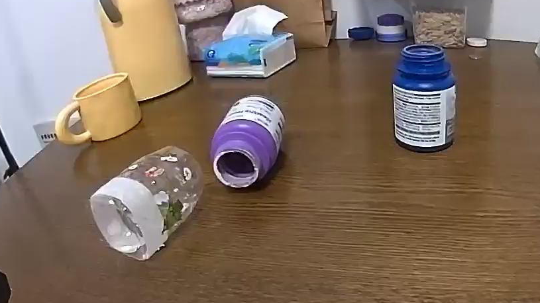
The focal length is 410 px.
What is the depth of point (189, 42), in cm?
79.0
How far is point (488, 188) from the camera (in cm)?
34.2
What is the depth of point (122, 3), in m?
0.547
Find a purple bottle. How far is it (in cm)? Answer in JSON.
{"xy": [248, 139], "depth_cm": 35.0}
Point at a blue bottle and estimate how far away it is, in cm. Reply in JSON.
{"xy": [424, 85], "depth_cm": 36.0}
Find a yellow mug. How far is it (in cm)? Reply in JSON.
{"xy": [107, 106], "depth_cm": 51.9}
